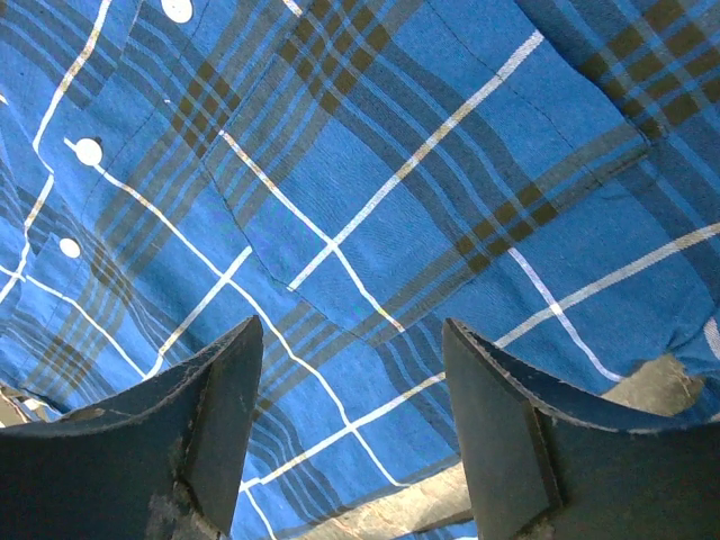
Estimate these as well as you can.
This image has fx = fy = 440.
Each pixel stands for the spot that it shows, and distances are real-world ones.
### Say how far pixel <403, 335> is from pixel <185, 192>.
About 133 mm

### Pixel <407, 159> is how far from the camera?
About 178 mm

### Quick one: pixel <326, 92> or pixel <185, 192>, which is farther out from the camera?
Pixel <185, 192>

